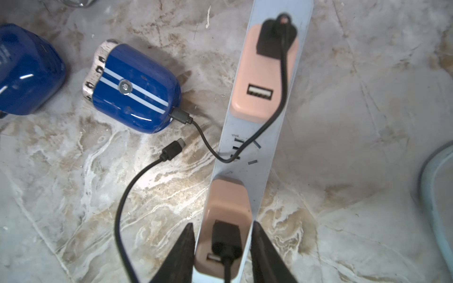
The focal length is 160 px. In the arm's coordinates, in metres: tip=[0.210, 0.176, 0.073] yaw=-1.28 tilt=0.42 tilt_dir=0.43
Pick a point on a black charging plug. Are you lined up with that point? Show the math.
Black charging plug: at (227, 245)
Going straight down, the gripper lands at: (223, 230)
Gap right in the image ~ 0.002 m
Gap up in the image ~ 0.007 m, ignoring height (the point only appears below the landing spot because of the viewpoint)
Image right, in the arm's axes = (cos(yaw), sin(yaw)) = (cos(-1.28), sin(-1.28)) = (0.287, -0.958)
Image up, in the arm's axes = (-sin(yaw), cos(yaw)) = (0.958, 0.287)
Move = gap right * image right + gap up * image up = 0.002 * (0.287, -0.958) + 0.007 * (0.958, 0.287) = (0.007, 0.000) m
New position = tip + move = (0.210, 0.176) + (0.007, 0.000) = (0.217, 0.176) m
Length of the move = sqrt(0.007**2 + 0.000**2) = 0.007 m
Lined up (within 0.02 m)? 0.007 < 0.02, so yes
